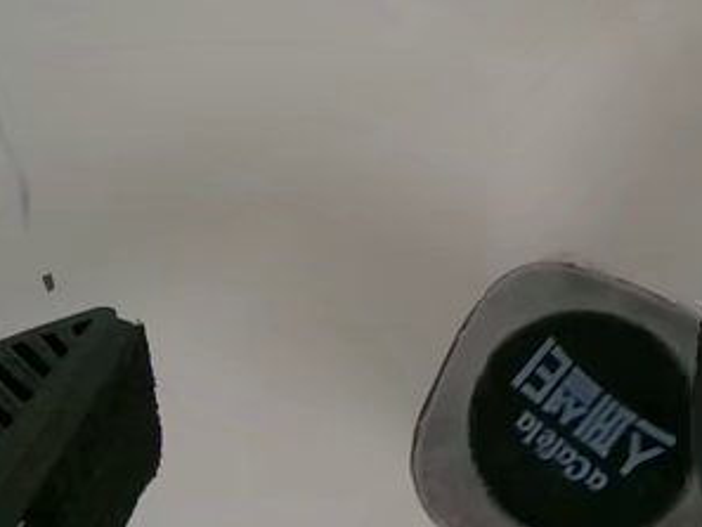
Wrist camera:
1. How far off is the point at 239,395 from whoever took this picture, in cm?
33.5 centimetres
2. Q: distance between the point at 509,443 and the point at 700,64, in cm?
21.8 centimetres
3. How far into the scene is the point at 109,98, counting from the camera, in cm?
36.7 centimetres
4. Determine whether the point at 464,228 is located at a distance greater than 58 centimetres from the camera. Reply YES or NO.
NO
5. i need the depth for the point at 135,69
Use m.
0.367 metres
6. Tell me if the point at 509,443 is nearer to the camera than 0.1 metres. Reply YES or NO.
NO
